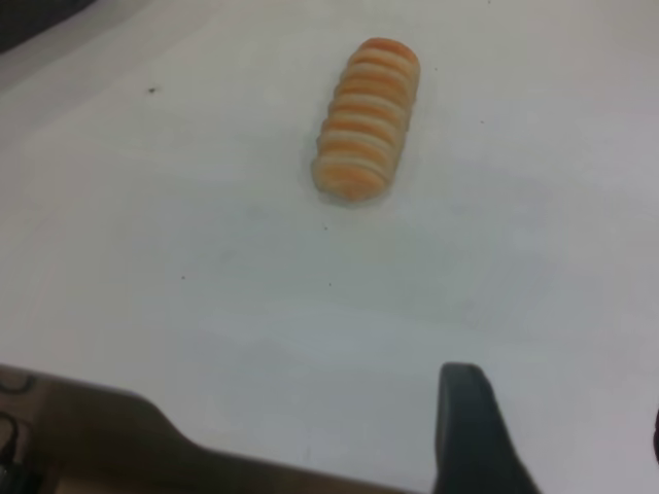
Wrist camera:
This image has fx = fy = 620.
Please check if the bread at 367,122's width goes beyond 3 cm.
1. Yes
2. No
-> 1
